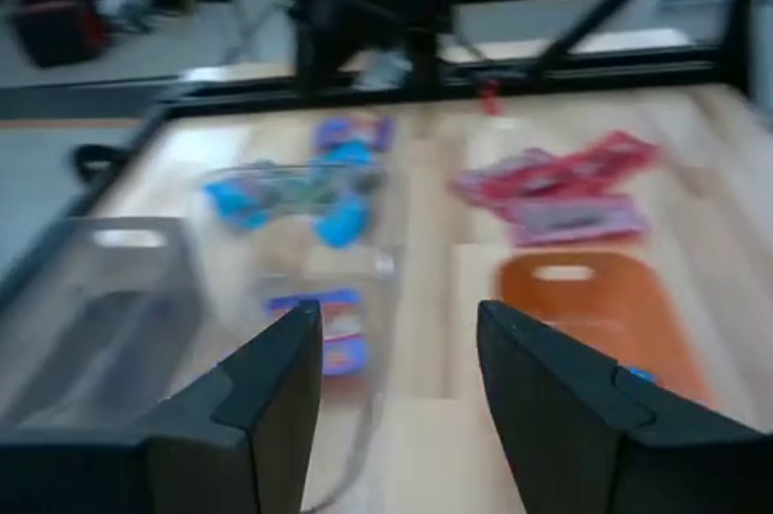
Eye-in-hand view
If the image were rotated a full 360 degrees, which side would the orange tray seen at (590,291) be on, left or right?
right
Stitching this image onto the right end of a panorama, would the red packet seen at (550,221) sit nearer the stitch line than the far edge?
no
